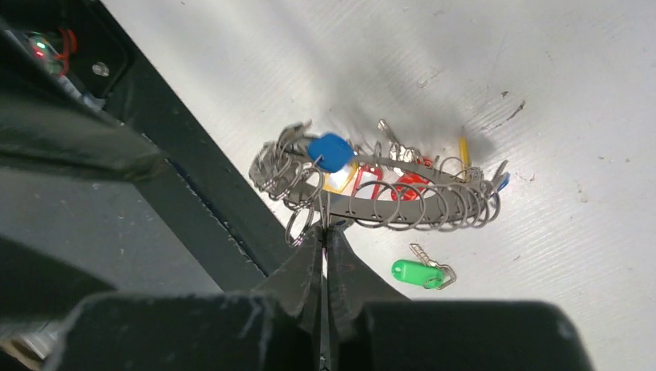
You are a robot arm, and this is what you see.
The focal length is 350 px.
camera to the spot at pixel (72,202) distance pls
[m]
0.443 metres or so.
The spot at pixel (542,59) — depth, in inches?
Somewhere near 9.6 inches.
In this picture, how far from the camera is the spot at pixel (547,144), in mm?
The camera is 262 millimetres from the spot at pixel (547,144).
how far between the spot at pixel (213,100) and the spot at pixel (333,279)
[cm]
approx 29.1 centimetres
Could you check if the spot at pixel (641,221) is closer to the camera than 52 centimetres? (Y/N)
Y
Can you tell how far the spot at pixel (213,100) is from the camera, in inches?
Its depth is about 13.1 inches.
